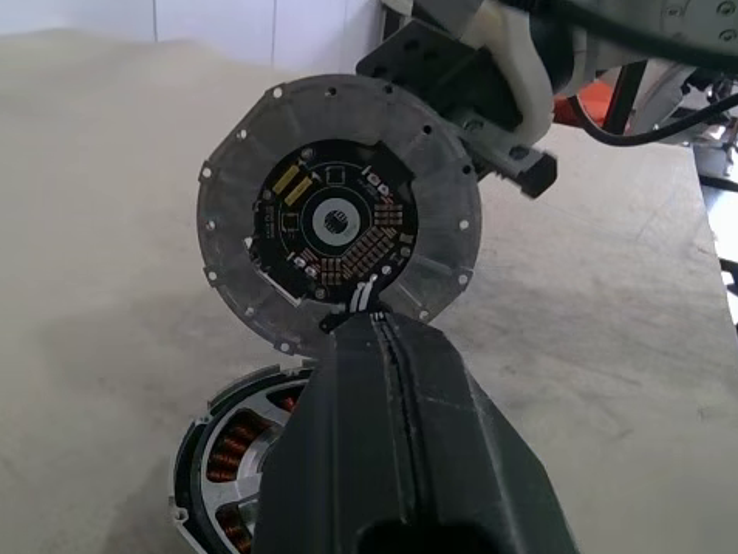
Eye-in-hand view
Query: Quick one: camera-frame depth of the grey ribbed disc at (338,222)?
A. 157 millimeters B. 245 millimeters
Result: A.
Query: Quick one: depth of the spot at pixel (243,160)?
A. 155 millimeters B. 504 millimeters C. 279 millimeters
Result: A.
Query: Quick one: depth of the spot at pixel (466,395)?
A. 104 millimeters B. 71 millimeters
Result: B.
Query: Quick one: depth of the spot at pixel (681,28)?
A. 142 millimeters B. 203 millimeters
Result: B.
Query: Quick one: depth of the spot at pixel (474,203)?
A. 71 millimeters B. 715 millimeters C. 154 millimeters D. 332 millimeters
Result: C.
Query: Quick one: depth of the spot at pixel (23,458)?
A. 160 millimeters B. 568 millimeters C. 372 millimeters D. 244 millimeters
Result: A.
